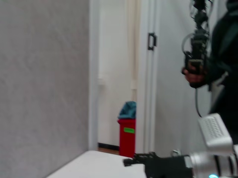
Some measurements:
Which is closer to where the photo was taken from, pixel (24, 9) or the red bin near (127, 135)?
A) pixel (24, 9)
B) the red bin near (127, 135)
A)
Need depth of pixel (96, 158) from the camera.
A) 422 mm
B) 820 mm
B)
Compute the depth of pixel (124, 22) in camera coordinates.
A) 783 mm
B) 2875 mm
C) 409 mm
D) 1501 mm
B)
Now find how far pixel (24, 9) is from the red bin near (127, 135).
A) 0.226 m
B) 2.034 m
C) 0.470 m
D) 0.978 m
B)
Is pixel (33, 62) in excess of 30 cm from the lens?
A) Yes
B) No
A)
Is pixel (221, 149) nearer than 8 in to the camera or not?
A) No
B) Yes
A)
